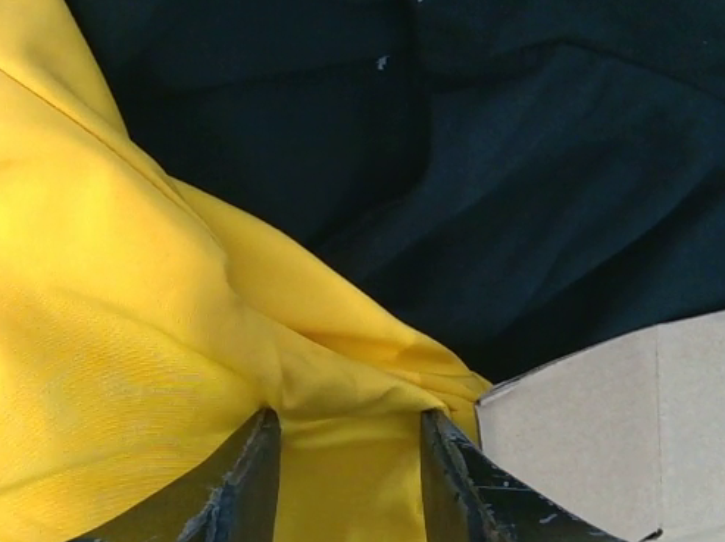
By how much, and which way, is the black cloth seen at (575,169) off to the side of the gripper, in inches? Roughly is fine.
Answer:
Centering the tool tip on the black cloth seen at (575,169) calls for a sideways translation of 2 inches to the right.
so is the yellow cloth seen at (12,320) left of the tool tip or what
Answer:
Yes
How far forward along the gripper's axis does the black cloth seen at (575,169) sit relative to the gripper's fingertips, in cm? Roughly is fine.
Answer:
Looking down the gripper's axis, the fingertips are behind the black cloth seen at (575,169) by 4 centimeters.
